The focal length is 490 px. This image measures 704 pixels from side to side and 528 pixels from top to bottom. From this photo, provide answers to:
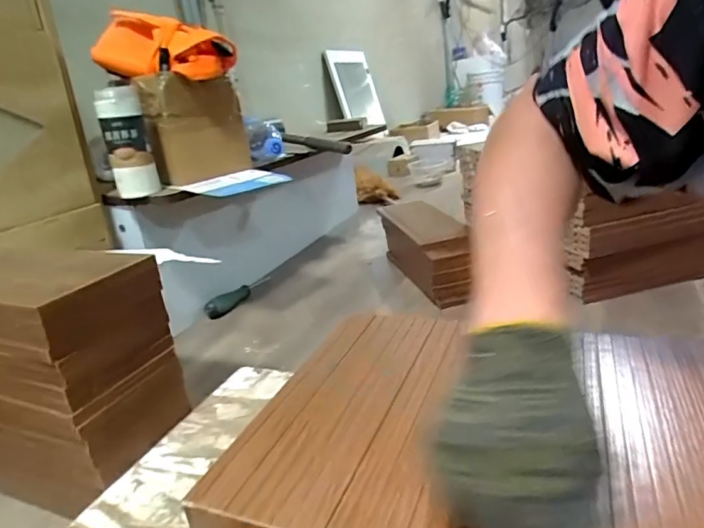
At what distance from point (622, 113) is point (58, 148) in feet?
2.25

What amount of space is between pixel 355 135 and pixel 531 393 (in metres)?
1.04

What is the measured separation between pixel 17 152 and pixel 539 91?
2.054 ft

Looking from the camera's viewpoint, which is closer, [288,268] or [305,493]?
[305,493]

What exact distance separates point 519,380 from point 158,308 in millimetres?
345

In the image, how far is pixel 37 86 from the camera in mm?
661

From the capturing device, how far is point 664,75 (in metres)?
0.28

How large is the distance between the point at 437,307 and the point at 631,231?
0.31 metres

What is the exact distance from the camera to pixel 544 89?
1.151 feet

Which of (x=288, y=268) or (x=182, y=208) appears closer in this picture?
(x=182, y=208)

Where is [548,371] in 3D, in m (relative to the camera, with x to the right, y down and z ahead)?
(0.103, 0.056, 0.255)

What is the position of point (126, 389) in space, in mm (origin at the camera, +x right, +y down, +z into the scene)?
(-202, 112, 436)

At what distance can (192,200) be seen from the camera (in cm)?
73.9

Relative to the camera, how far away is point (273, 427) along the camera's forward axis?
1.304ft

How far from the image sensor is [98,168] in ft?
2.74

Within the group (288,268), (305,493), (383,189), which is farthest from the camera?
(383,189)

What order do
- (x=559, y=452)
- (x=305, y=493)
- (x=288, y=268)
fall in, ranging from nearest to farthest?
1. (x=559, y=452)
2. (x=305, y=493)
3. (x=288, y=268)

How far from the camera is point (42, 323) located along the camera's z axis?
14.42 inches

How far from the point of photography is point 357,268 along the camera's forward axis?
3.441 ft

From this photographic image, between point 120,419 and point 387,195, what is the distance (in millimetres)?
1184

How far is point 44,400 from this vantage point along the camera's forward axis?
0.40 meters

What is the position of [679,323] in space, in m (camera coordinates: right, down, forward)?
(0.517, 0.094, 0.766)

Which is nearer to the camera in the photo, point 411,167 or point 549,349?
point 549,349
